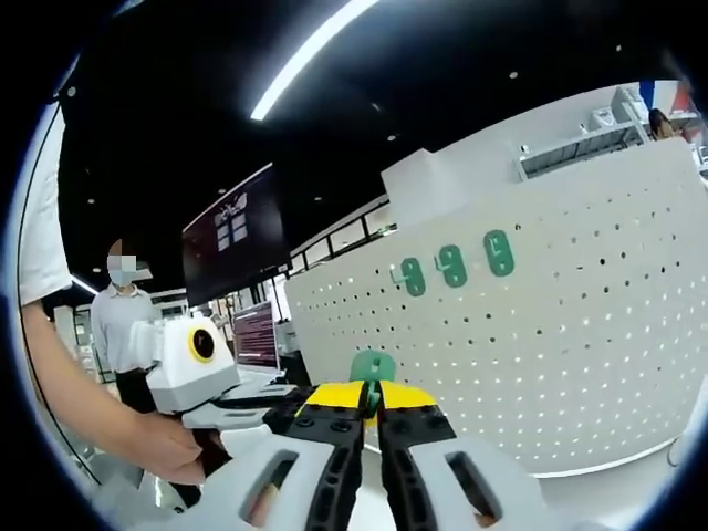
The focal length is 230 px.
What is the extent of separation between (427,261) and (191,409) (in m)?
0.261

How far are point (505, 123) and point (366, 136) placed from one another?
66.12 inches

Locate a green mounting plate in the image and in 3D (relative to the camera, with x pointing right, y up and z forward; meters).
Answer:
(374, 366), at (0.004, -0.053, 0.125)

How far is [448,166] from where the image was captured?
255.5cm

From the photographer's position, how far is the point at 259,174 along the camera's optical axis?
656mm

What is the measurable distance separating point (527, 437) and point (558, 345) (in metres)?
0.129

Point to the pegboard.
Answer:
[575,332]

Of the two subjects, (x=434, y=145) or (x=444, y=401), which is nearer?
(x=444, y=401)

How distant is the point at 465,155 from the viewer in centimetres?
238.5

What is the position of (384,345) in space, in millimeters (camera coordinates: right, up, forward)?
(24, -102, 313)

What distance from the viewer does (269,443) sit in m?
0.050

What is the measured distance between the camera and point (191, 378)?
0.374ft

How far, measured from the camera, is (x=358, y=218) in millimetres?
4141

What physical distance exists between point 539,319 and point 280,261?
0.608 m

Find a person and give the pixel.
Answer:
[124, 321]

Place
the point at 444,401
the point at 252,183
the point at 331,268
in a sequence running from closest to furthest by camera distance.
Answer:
1. the point at 444,401
2. the point at 331,268
3. the point at 252,183

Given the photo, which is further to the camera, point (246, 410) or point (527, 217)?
point (527, 217)

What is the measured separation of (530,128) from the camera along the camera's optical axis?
176.6cm

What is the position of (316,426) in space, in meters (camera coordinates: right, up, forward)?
(-0.016, -0.050, 0.063)

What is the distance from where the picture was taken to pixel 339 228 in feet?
14.523
